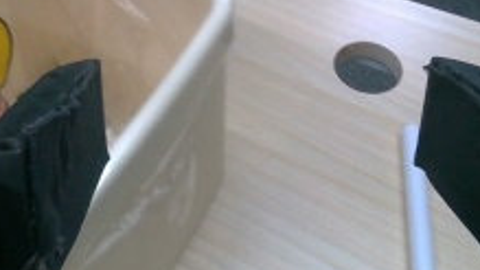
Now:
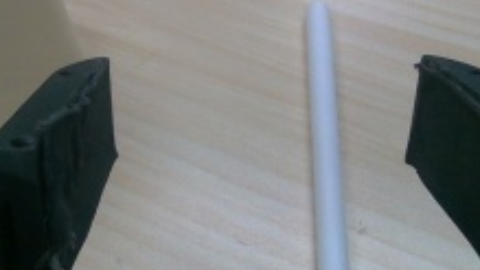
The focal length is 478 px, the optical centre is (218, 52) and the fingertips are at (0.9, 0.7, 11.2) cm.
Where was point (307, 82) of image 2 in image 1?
[404, 192]
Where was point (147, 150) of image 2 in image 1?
[274, 238]
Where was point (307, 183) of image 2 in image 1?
out of view
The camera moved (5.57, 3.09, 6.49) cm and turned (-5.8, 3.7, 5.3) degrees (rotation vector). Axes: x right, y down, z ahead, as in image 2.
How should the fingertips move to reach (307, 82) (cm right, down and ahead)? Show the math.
Same point in image 1: (404, 192)
Lens distortion: small
Corrected for the turn = (404, 192) rotated by (5.8, -3.7, -5.3) degrees = (375, 123)
Disparity in x = 375 - 307 = 68 px
Pixels from centre = 375 - 218 = 157 px
Depth = (focal length * move right - pixels from centre * move ahead) / disparity = (478 * 5.57 - 157 * 6.49) / 68 = (2662.46 - 1018.93) / 68 = 1643.53 / 68 = 24.2 cm
Right of the camera = (x - centre x) * depth / focal length = (307 - 218) * 24.2 / 478 = 4.5 cm
Down from the camera = (y - centre y) * depth / focal length = (82 - 52) * 24.2 / 478 = 1.5 cm
From the fingertips = (right, down, depth) - fingertips = (4.5, 1.5, 24.2) - (0.9, 0.7, 11.2) = (3.6, 0.8, 13.0) cm
Between the fingers? no
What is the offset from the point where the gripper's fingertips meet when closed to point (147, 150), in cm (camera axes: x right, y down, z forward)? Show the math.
Same point in image 1: (274, 238)
Lens distortion: small
Corrected for the turn = (274, 238) rotated by (5.8, -3.7, -5.3) degrees = (256, 179)
Disparity in x = 256 - 147 = 109 px
Pixels from centre = 256 - 218 = 38 px
Depth = (focal length * move right - pixels from centre * move ahead) / disparity = (478 * 5.57 - 38 * 6.49) / 109 = (2662.46 - 246.62) / 109 = 2415.84 / 109 = 22.2 cm
Right of the camera = (x - centre x) * depth / focal length = (147 - 218) * 22.2 / 478 = -3.3 cm
Down from the camera = (y - centre y) * depth / focal length = (150 - 52) * 22.2 / 478 = 4.6 cm
From the fingertips = (right, down, depth) - fingertips = (-3.3, 4.6, 22.2) - (0.9, 0.7, 11.2) = (-4.2, 3.9, 11.0) cm
Between the fingers? no
